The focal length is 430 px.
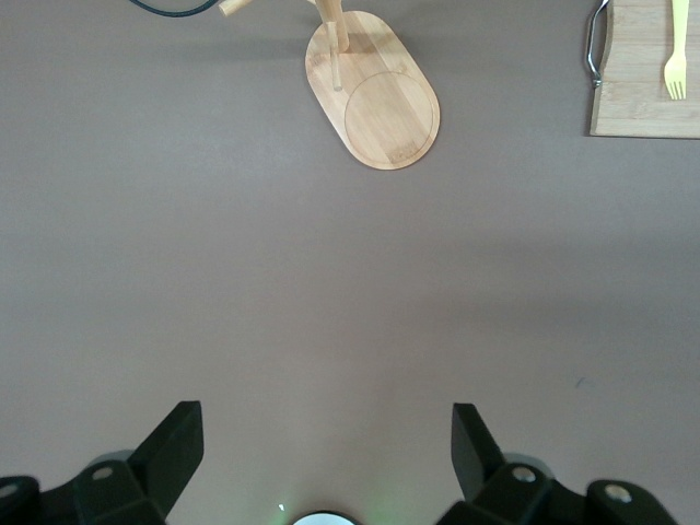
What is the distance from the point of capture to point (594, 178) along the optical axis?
58.1cm

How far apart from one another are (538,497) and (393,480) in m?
0.66

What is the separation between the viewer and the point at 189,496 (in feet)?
2.35

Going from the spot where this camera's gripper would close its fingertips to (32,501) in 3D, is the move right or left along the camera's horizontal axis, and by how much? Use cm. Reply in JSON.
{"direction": "left", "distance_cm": 6.3}

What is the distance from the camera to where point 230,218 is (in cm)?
62.2

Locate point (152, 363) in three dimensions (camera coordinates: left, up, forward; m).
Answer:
(0.321, -0.154, 0.673)

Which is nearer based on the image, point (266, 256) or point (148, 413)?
point (266, 256)

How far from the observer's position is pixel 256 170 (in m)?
0.61

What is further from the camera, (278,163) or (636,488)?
(278,163)

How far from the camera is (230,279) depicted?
63.9 centimetres

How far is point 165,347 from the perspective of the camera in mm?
666

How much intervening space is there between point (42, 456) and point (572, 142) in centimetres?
97.6

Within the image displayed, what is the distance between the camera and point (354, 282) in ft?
2.06

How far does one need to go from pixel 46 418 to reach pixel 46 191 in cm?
37.6

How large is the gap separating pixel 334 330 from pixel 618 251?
42.5 centimetres

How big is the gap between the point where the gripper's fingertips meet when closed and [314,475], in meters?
0.60

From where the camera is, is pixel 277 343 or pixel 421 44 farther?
pixel 277 343

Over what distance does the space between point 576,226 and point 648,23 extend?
0.864 feet

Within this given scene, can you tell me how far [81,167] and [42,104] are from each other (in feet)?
0.33

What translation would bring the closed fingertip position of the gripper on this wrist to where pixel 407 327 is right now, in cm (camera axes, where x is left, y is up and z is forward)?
(-9.1, -2.8, 47.2)

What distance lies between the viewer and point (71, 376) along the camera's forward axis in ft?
2.25

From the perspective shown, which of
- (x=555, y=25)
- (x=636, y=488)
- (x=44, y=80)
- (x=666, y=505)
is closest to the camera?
(x=636, y=488)

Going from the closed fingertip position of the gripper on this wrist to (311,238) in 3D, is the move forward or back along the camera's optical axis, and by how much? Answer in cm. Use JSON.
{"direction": "forward", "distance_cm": 45.6}

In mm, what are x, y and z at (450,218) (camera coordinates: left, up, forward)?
(-137, 70, 603)

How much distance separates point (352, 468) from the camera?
686 mm

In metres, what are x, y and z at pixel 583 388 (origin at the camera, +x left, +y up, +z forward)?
(-0.348, -0.184, 0.637)

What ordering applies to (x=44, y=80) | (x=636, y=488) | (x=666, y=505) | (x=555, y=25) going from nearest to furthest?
(x=636, y=488) → (x=555, y=25) → (x=44, y=80) → (x=666, y=505)
